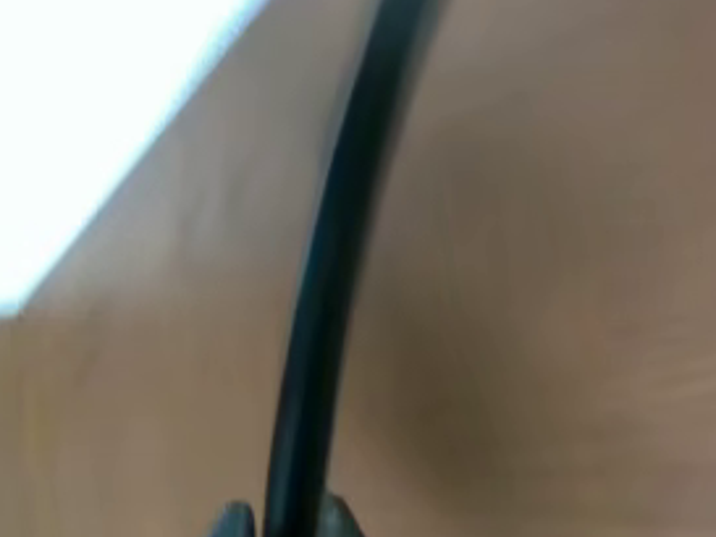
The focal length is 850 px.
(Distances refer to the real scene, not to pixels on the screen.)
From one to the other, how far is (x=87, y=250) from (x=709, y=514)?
0.623 meters

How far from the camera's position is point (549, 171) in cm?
33.3

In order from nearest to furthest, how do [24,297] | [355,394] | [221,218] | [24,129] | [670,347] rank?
[670,347], [355,394], [221,218], [24,129], [24,297]

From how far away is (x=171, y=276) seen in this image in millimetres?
627

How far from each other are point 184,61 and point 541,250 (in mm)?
316

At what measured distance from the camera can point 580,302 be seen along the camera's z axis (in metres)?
0.327

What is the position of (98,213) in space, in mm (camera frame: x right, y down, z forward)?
(-235, -50, 747)

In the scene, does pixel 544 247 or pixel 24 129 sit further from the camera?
pixel 24 129

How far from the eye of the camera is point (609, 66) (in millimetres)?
308

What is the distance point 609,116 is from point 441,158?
0.290 ft

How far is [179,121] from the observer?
596 millimetres

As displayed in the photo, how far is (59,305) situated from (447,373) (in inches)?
23.59

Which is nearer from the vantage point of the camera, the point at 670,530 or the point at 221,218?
the point at 670,530

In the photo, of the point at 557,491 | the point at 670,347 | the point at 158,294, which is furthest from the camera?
the point at 158,294

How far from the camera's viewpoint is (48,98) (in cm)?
56.3

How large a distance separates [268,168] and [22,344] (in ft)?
2.124

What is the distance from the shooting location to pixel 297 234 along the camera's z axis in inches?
18.95

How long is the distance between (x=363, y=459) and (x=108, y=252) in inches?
15.05

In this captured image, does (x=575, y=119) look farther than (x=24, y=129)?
No

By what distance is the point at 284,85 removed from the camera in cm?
47.8

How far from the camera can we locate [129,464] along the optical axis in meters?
0.738

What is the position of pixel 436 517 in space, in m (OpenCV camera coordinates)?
(0.035, 0.117, 0.404)

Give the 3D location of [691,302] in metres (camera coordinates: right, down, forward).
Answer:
(0.107, 0.011, 0.291)
